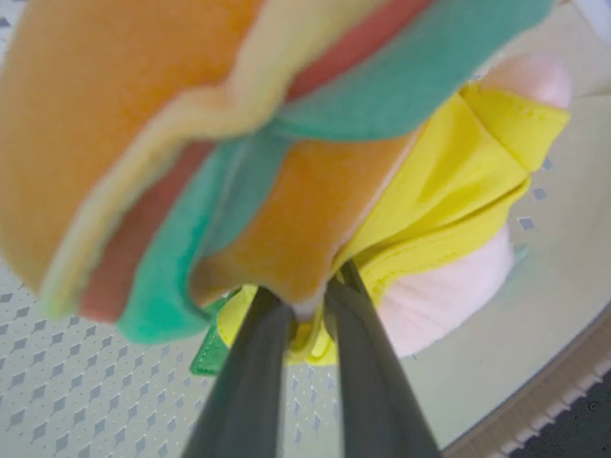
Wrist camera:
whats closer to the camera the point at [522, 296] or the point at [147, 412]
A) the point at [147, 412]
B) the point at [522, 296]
B
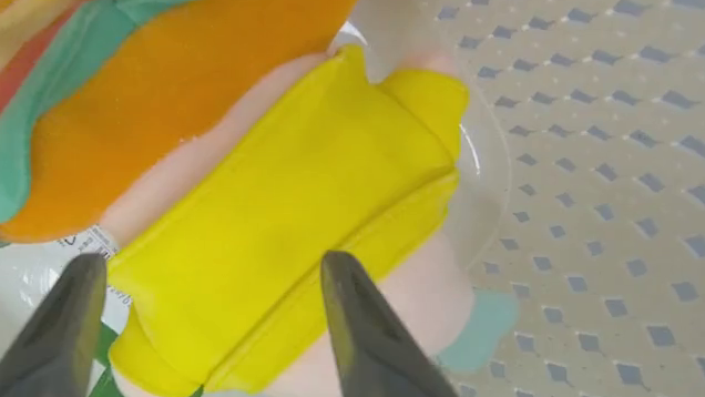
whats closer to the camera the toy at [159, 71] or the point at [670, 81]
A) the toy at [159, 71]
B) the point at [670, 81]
A
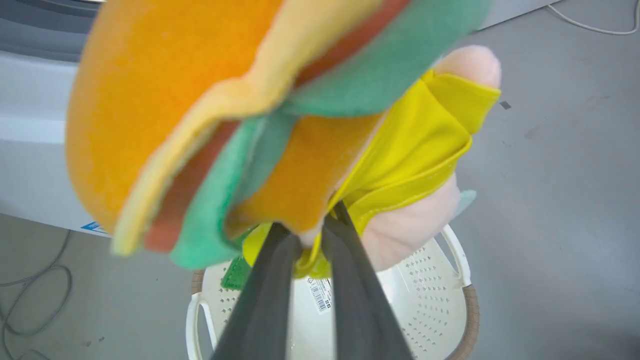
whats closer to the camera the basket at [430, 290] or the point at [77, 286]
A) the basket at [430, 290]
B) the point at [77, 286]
A
